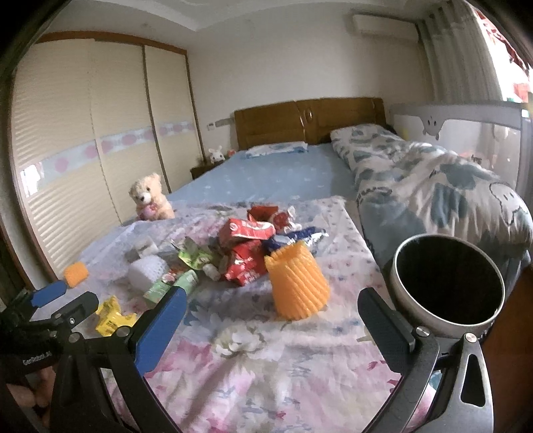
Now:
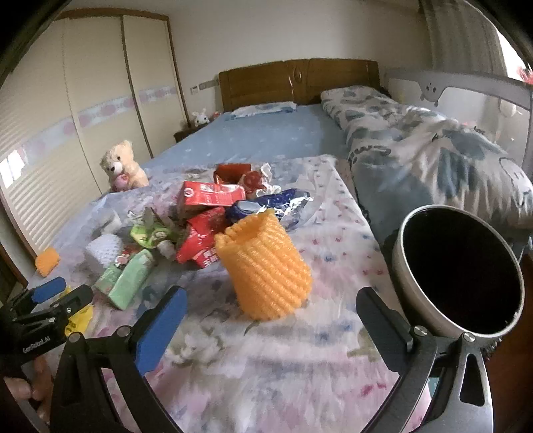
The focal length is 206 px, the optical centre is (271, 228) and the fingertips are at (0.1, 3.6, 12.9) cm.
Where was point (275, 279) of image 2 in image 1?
[307, 287]
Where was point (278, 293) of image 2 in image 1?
[308, 297]
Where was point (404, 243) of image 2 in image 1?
[399, 265]
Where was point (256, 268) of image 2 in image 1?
[295, 277]
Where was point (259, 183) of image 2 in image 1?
[286, 221]
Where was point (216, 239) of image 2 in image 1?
[265, 260]
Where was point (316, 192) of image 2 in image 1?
[330, 229]
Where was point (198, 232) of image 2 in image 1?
[242, 258]
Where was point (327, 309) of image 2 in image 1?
[341, 312]
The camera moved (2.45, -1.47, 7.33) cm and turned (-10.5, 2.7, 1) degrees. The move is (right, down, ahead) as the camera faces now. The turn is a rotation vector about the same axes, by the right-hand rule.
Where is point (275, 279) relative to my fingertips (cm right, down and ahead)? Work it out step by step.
Same point in image 1: (307, 287)
Lens distortion: small
With the camera's turn undone = (307, 287) rotated by (10.5, -2.7, -1) degrees = (297, 247)
Disparity in y = 247 - 279 = -32 px
Pixels from centre = 247 - 228 = 19 px
Depth = (focal length · move down - pixels from centre · move ahead) / disparity = (206 · (-1.47) - 19 · 7.33) / (-32) = (-302.82 - 139.27) / (-32) = -442.09 / (-32) = 13.8 cm
Right of the camera = (x - centre x) · depth / focal length = (275 - 271) · 13.8 / 206 = 0.3 cm
Down from the camera = (y - centre y) · depth / focal length = (279 - 228) · 13.8 / 206 = 3.4 cm
Offset = (right, down, depth) - fingertips = (0.3, 3.4, 13.8) - (0.1, 3.6, 12.9) = (0.2, -0.2, 0.9) cm
Between the fingers? maybe
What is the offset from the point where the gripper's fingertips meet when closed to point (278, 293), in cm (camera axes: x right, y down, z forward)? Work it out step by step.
Same point in image 1: (308, 297)
Lens distortion: small
With the camera's turn undone = (308, 297) rotated by (10.5, -2.7, -1) degrees = (298, 256)
Disparity in y = 256 - 293 = -37 px
Pixels from centre = 256 - 228 = 28 px
Depth = (focal length · move down - pixels from centre · move ahead) / disparity = (206 · (-1.47) - 28 · 7.33) / (-37) = (-302.82 - 205.24) / (-37) = -508.06 / (-37) = 13.7 cm
Right of the camera ≈ 0.5 cm
Down from the camera ≈ 4.5 cm
Offset = (right, down, depth) - fingertips = (0.5, 4.5, 13.7) - (0.1, 3.6, 12.9) = (0.4, 0.9, 0.8) cm
Between the fingers? maybe
